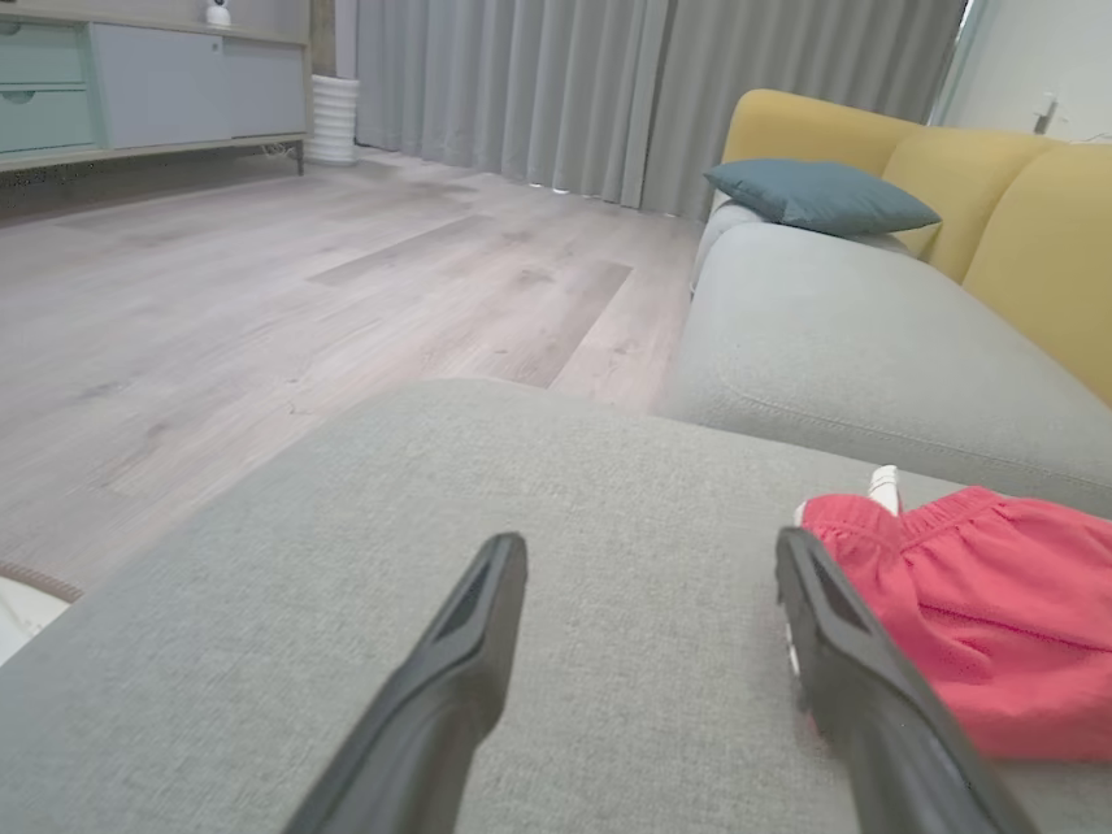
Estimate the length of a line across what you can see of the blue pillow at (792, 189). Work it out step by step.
Actual span: about 63.2 cm
Opposite edges: (710, 171), (938, 222)
Span in pixels = sqrt((938 - 710)^2 + (222 - 171)^2) = 234 px
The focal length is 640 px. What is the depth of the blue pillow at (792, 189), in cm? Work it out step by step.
Depth = focal length * actual span / span in pixels = 640 * 63.2 / 234 = 172.9 cm
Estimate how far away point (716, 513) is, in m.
0.358
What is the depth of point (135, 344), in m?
1.163
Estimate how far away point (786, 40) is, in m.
3.083
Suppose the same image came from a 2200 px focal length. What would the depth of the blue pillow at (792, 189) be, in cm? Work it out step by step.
Depth = focal length * actual span / span in pixels = 2200 * 63.2 / 234 = 594.2 cm
